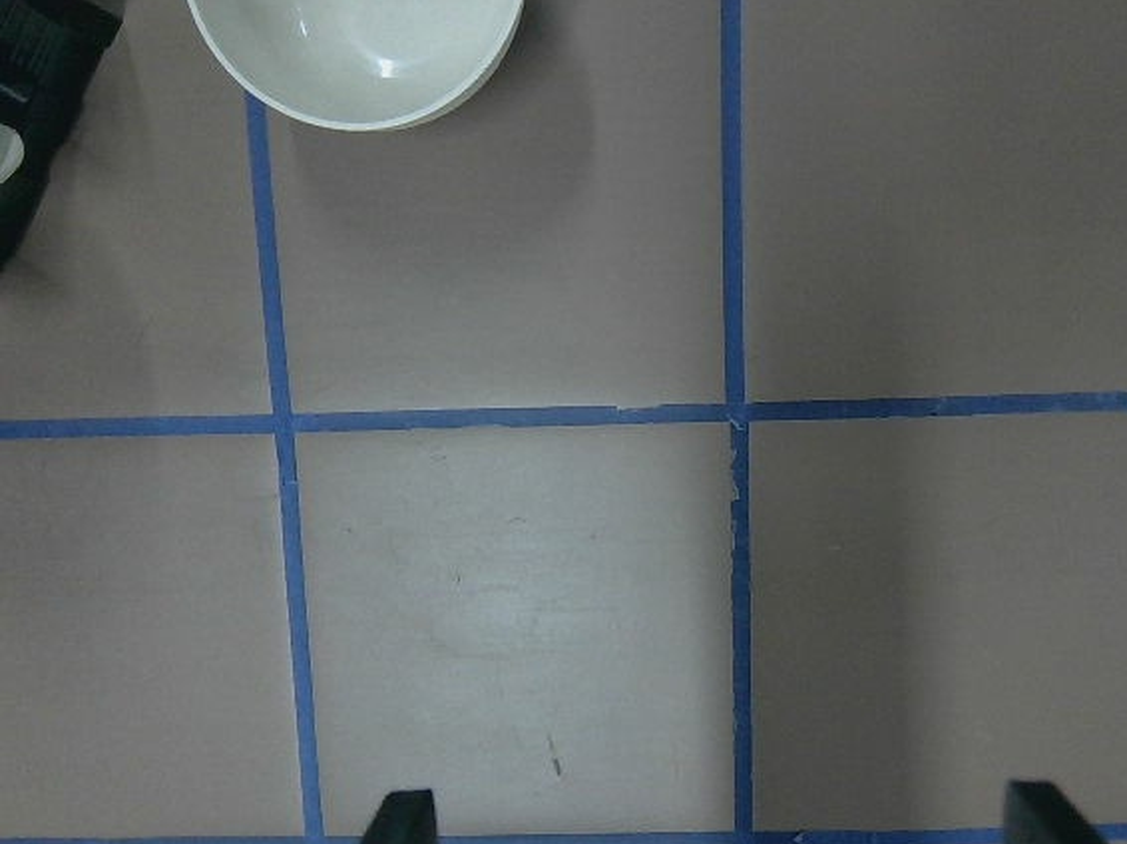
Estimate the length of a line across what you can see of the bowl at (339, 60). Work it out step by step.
Physical span: about 12.0 cm
Edges: (220, 61), (498, 61)
Apparent span = 498 - 220 = 278 px
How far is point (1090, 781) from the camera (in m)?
0.505
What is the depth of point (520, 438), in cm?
48.7
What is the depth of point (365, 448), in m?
0.490
